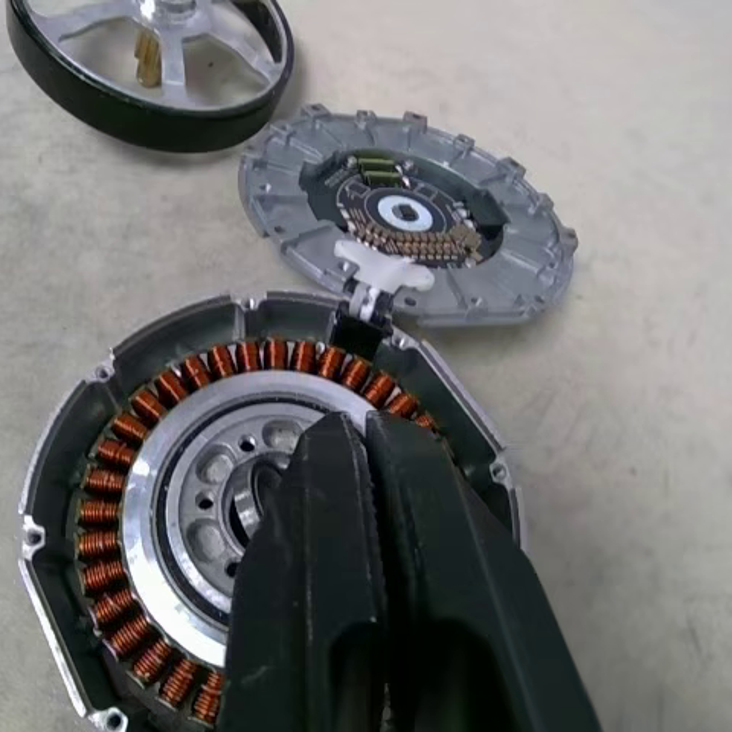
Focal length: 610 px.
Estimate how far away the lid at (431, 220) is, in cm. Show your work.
Actual size ≈ 9.4 cm
Opposite edges: (241, 194), (576, 241)
Size in the image = √((576 − 241)² + (241 − 194)²) = 338 px
Distance = focal length × actual size / size in the image = 610 × 9.4 / 338 = 17.0 cm
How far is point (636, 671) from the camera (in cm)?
13.0
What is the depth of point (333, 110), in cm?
19.9
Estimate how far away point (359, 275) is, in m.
0.138
